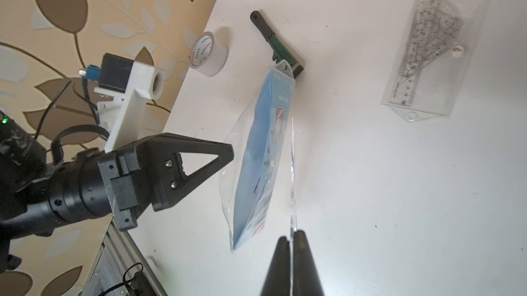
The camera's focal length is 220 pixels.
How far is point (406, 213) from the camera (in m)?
0.277
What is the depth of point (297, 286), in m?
0.070
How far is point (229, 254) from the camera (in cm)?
40.0
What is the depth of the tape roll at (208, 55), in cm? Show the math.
True size ≈ 8.1 cm
Opposite edges: (199, 71), (216, 41)
Size in pixels = √((216 - 199)² + (71 - 41)²) = 34 px
Depth = focal length × true size / size in pixels = 220 × 8.1 / 34 = 52.4 cm
